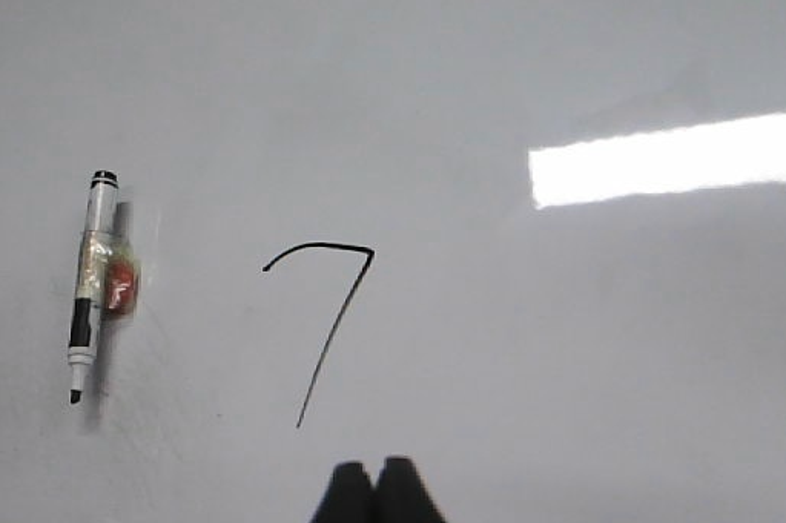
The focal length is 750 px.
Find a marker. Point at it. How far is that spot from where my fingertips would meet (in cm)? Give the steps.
Where the fingertips would meet: at (377, 516), depth ~ 11.7 cm
Marker: at (95, 244), depth ~ 42.7 cm
Forward = object depth - fingertip depth = 42.7 - 11.7 = 31.0 cm
Right of the fingertips ~ -15.7 cm
Down from the fingertips ~ -7.0 cm
Distance = sqrt(forward**2 + right**2 + down**2) = sqrt(31.0**2 + (-15.7)**2 + (-7.0)**2) = 35.4 cm
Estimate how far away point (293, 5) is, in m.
0.457
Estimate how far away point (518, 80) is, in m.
0.381
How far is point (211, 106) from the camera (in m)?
0.461
